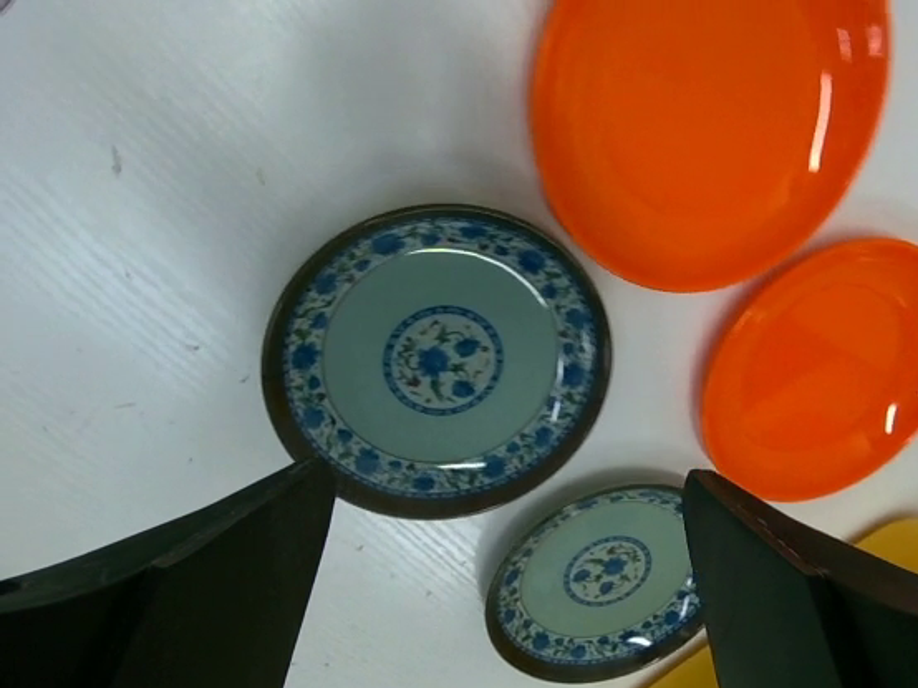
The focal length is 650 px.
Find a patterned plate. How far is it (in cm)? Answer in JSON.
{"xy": [436, 363], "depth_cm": 29.1}
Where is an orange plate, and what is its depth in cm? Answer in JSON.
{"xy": [705, 128], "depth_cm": 26.7}
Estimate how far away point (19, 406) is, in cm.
26.0
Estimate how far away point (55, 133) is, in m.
0.220
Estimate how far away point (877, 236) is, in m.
0.316
